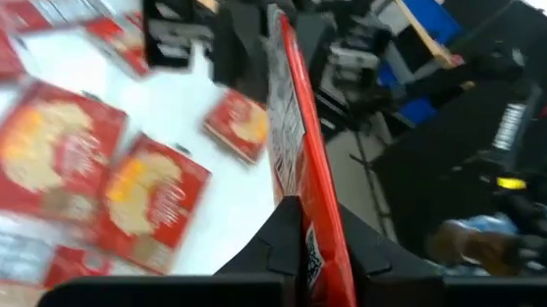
Input: Relative to the camera, is the point at (418, 225) farther off than the point at (156, 38)?
Output: Yes
Input: how far apart the point at (78, 107) and the point at (82, 225)
Roughly is fine. Don't use digits.
Output: Fourteen centimetres
Input: How far off is the point at (540, 15) from whoever took this picture? Roughly is fine. Don't use digits.
Output: Two hundred twenty-one centimetres
Input: Which object, the point at (78, 107) or the point at (199, 179), has more distance to the camera?
Output: The point at (199, 179)
Input: Tell me whether the point at (377, 54) is closer to the camera than the point at (82, 225).
Output: Yes
